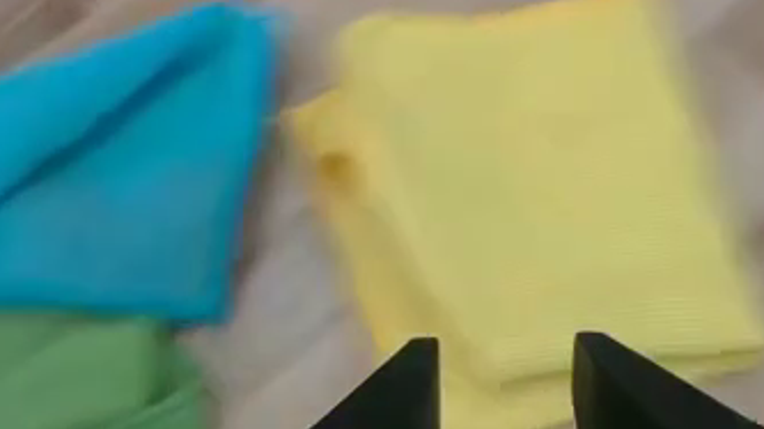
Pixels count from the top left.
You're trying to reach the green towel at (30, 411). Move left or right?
left
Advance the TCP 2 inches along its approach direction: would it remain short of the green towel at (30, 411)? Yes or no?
yes
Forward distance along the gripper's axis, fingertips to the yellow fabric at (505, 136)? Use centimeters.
18.0
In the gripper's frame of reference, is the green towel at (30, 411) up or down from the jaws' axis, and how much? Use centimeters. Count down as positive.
8.1
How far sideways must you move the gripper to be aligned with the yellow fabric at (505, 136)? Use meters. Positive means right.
0.016
